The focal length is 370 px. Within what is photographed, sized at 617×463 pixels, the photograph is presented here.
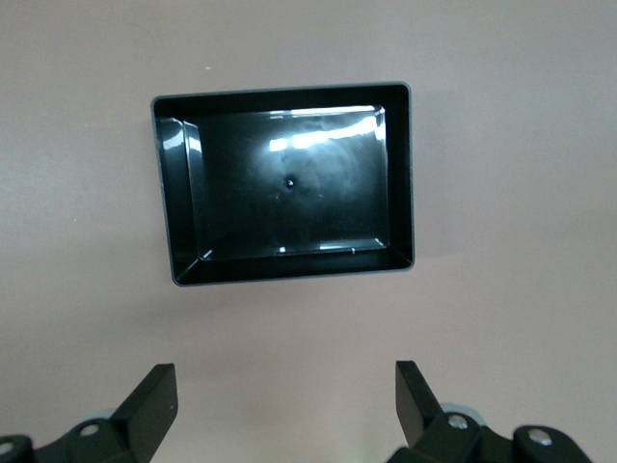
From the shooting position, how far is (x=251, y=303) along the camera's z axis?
598 millimetres

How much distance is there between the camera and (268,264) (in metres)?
0.554

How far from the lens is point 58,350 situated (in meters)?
0.602

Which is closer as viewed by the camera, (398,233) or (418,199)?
(398,233)

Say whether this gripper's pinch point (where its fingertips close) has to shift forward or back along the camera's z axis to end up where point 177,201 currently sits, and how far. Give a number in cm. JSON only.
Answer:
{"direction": "forward", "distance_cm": 35.2}

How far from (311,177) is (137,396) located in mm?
472

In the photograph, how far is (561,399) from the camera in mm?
638

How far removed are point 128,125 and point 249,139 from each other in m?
0.179

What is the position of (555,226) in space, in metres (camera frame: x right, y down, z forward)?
(0.390, -0.011, 0.589)

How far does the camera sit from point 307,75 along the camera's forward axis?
1.792 ft

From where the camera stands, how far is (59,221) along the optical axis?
56.9 centimetres

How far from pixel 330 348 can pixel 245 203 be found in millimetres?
273

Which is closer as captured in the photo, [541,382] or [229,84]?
[229,84]

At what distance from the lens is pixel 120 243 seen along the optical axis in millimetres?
578

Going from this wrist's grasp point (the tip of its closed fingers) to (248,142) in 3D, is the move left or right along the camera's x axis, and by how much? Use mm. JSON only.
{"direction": "left", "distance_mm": 83}

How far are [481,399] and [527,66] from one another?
0.542 m

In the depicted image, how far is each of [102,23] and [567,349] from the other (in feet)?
2.913

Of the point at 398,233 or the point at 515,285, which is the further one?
the point at 515,285

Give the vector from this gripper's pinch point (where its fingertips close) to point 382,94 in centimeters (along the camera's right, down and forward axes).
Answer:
(10.4, -24.2, 32.3)

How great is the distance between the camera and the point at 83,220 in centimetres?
57.0

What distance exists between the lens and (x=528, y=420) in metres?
0.642

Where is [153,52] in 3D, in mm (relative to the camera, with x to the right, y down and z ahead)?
(-227, -261, 535)

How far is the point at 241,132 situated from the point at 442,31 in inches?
12.95

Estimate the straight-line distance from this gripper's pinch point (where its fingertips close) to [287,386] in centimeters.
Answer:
49.8

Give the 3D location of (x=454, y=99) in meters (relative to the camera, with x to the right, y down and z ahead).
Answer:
(0.215, -0.199, 0.556)
